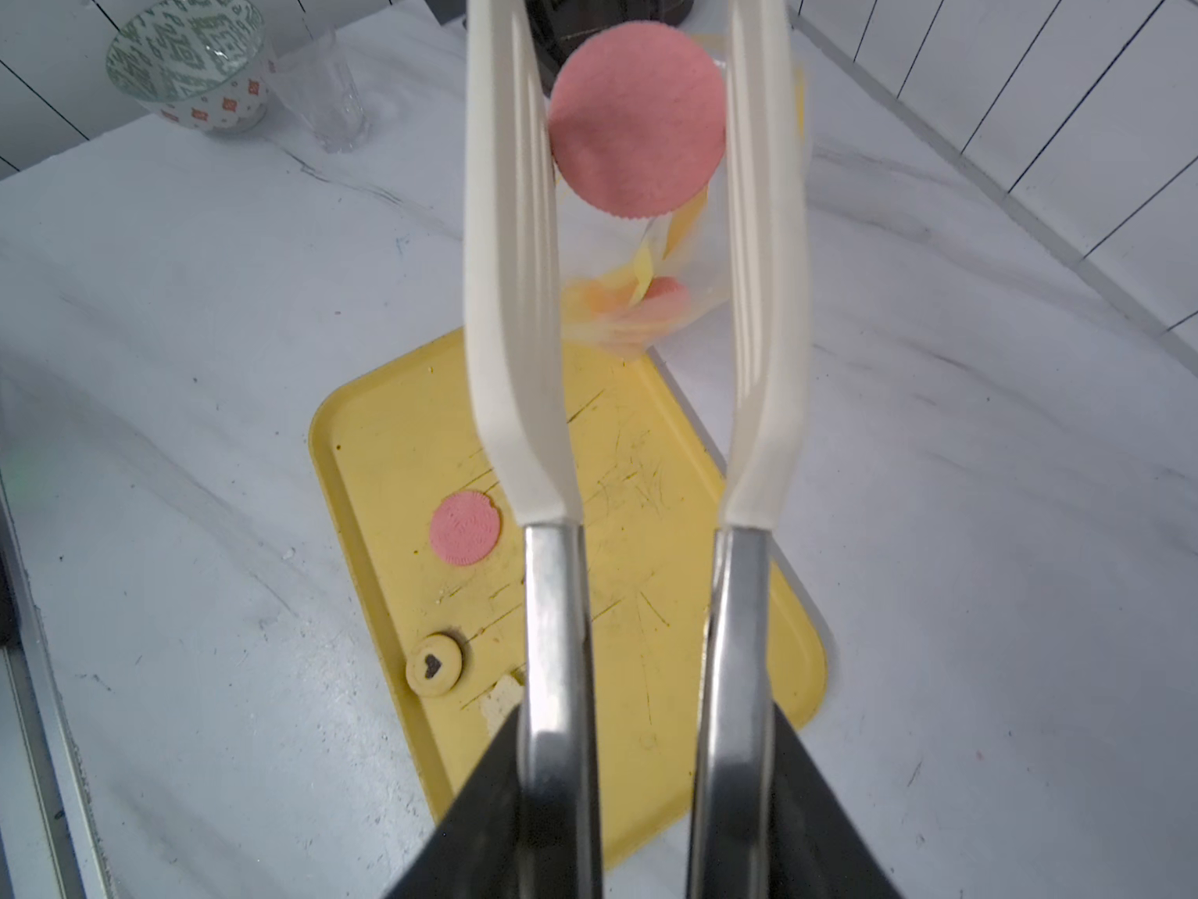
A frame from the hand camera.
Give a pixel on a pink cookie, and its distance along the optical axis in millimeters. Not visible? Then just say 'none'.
[464, 529], 324 millimeters
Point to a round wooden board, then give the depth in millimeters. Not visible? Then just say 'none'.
none
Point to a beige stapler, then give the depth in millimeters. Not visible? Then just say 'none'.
none
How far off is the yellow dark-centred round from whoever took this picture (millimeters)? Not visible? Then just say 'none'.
293 millimeters.
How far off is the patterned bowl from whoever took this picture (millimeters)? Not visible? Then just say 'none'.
443 millimeters.
